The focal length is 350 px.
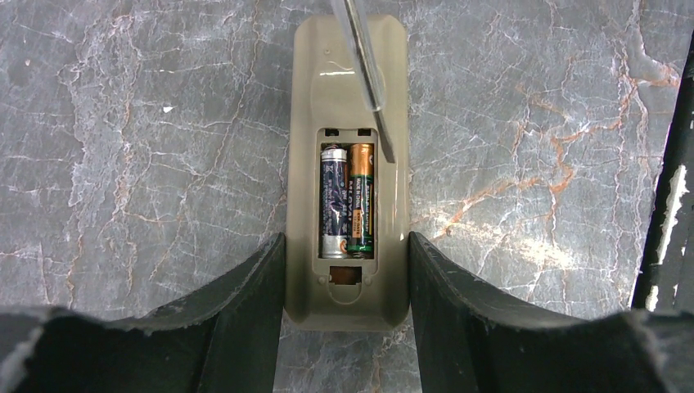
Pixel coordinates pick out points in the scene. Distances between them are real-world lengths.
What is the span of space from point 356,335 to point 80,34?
196mm

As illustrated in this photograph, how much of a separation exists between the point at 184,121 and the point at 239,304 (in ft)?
0.379

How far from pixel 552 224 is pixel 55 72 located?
24.4 cm

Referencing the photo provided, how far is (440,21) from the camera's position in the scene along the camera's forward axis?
171mm

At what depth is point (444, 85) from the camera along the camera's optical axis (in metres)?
0.166

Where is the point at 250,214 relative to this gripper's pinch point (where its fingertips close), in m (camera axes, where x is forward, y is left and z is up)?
(0.008, 0.044, 0.011)

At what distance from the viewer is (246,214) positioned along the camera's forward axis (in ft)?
0.515

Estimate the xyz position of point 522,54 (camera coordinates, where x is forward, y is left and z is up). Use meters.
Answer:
(0.168, -0.081, 0.068)

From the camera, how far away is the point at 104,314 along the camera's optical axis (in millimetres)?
151

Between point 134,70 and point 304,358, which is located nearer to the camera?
point 304,358

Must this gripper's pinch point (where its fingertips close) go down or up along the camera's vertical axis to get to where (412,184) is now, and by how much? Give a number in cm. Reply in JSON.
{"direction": "up", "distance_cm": 2.4}

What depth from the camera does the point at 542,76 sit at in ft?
0.543

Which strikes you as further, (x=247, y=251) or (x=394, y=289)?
(x=247, y=251)

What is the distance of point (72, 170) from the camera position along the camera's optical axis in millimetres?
162

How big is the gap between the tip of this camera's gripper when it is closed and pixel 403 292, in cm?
3.1

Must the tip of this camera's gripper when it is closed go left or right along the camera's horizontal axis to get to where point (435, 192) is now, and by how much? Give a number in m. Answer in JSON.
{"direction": "right", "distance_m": 0.039}

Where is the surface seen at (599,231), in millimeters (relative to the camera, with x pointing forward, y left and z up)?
(153, -108, -15)

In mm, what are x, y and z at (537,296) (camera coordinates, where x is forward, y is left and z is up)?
(149, -78, -42)

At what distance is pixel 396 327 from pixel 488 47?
13.5 centimetres

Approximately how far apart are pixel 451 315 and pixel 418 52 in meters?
0.129

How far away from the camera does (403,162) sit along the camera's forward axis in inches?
5.50

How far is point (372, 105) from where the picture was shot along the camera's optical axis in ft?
0.423

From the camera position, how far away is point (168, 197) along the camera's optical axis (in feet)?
0.521

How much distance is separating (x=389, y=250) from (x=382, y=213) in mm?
14
